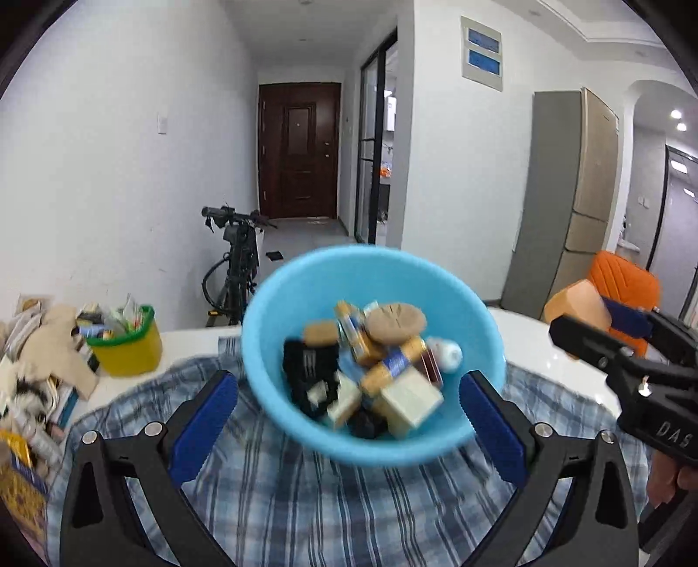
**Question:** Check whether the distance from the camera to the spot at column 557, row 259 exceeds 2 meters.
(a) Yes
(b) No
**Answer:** b

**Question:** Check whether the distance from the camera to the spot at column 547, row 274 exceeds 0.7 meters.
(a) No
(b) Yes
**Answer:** b

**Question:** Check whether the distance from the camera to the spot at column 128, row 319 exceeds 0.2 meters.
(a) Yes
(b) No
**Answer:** a

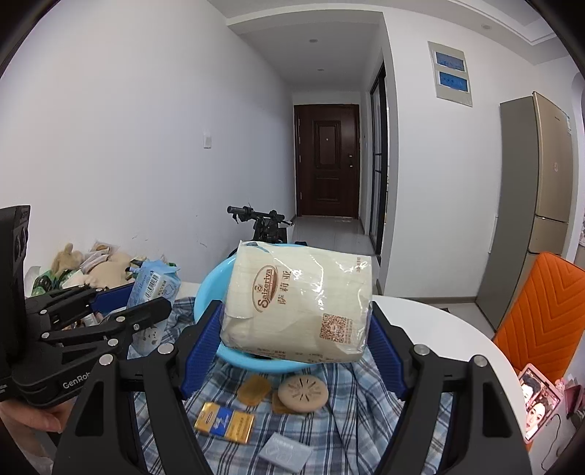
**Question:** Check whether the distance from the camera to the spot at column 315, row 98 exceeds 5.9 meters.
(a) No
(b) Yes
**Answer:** a

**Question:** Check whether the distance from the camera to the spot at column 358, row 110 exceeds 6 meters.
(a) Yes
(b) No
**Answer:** b

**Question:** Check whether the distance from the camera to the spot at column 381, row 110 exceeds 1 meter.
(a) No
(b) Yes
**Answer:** b

